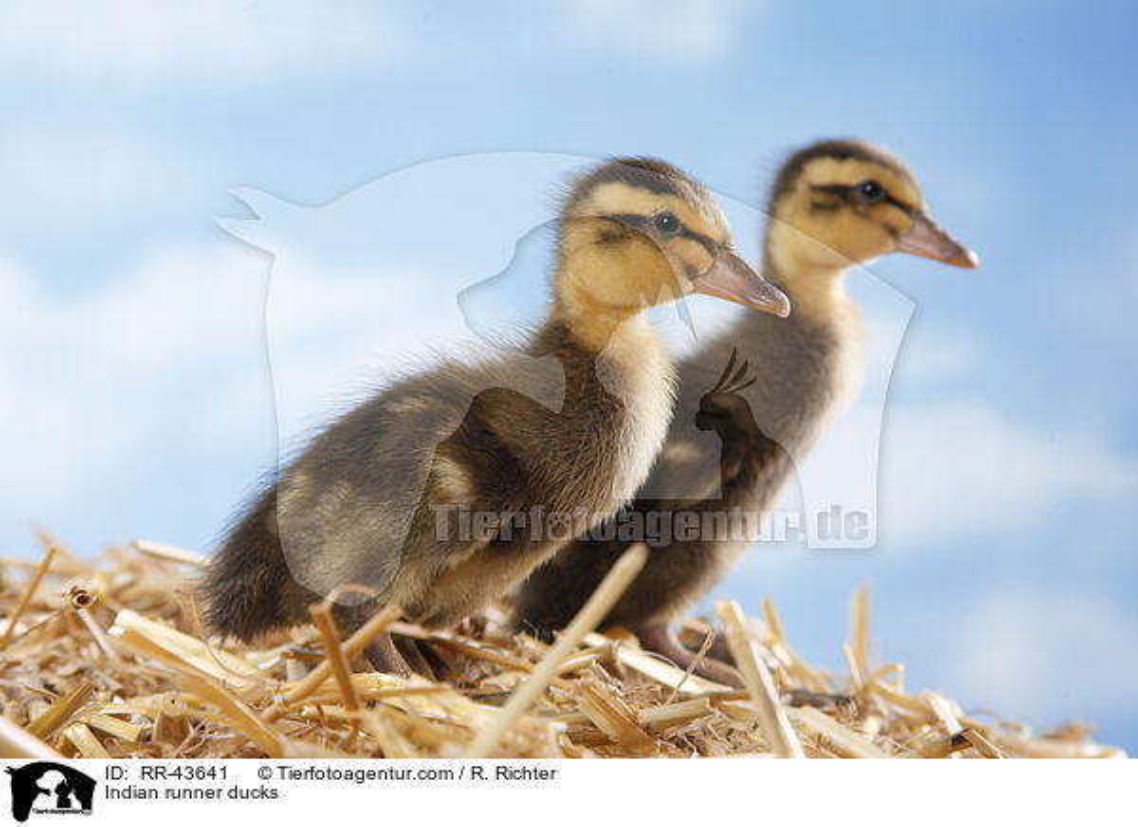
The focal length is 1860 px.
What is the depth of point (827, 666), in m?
0.641
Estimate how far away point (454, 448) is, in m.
0.461
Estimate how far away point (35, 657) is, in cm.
54.0
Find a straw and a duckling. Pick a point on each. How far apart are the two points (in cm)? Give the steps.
Straw: at (564, 647), depth: about 38.5 cm
Duckling: at (494, 431), depth: about 47.1 cm
Difference in the image plane: about 4.8 cm
Depth difference = 47.1 - 38.5 = 8.6 cm
Distance = sqrt(difference in the image plane^2 + depth difference^2) = sqrt(4.8^2 + 8.6^2) = 9.8 cm
